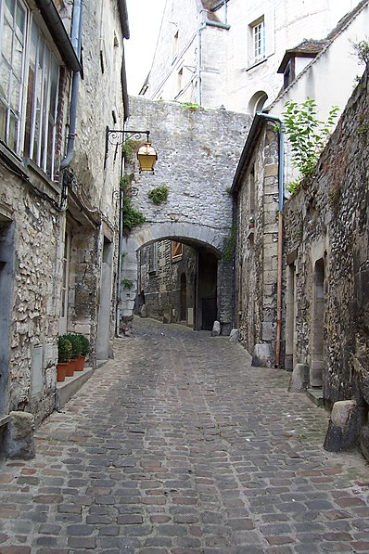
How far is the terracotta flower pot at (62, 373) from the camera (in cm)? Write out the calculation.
Edge pixels: (61, 362), (61, 382)
True span ≈ 23.2 cm
Apparent span = 382 - 362 = 20 px
Focal length ≈ 490 px
Depth = focal length · true span / apparent span = 490 · 23.2 / 20 = 568.4 cm
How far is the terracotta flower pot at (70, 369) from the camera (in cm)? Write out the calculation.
Edge pixels: (72, 359), (69, 377)
True span ≈ 23.8 cm
Apparent span = √((72 - 69)² + (377 - 359)²) = 18 px
Depth = focal length · true span / apparent span = 490 · 23.8 / 18 = 647.9 cm
